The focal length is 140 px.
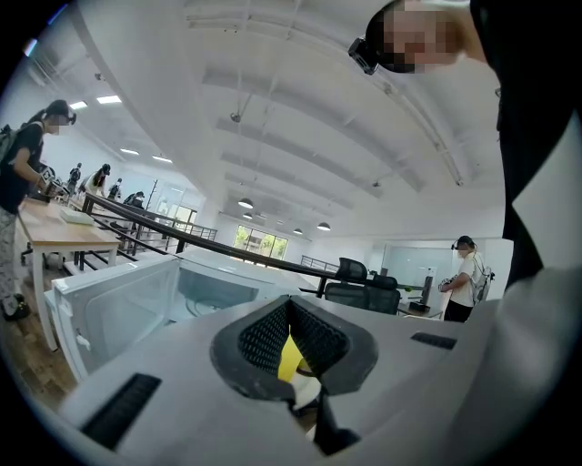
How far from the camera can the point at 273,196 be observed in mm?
5486

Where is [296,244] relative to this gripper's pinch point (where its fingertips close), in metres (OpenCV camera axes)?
(0.223, 0.503, 5.793)

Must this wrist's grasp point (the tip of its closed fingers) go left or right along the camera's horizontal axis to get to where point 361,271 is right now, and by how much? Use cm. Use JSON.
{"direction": "right", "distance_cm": 59.8}

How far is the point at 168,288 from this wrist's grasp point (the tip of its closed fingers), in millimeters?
450

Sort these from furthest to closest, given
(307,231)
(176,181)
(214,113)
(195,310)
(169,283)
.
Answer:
(307,231) > (176,181) > (214,113) > (195,310) > (169,283)

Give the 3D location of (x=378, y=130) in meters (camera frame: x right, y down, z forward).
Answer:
(1.708, -1.982, 2.066)

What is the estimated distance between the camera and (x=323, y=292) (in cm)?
131.7

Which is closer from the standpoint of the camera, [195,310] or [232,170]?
[195,310]

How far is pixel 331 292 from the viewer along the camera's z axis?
959mm

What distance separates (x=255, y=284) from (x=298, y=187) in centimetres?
469.1

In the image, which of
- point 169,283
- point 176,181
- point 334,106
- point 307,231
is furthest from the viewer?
point 307,231

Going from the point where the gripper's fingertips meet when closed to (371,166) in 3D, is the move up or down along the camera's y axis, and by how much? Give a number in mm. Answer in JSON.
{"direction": "up", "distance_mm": 1750}

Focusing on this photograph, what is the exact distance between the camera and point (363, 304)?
103.8cm

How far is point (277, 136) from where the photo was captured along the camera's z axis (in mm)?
3055

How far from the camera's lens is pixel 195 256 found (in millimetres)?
438

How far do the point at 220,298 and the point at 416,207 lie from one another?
537.5 centimetres

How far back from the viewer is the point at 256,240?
5706mm

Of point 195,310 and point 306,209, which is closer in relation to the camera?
point 195,310

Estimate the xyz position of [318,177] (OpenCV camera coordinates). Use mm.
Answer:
(870, -1749, 4185)

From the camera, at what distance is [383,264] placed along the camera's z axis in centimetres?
483.0

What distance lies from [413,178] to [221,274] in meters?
4.500

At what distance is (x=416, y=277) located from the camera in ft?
12.594

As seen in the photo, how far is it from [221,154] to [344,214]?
5.230 meters

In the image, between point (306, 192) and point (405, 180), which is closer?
point (405, 180)

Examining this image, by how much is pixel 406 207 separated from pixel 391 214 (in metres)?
0.557

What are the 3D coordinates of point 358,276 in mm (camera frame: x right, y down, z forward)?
(572, 381, 1073)

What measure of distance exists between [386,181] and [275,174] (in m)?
3.494
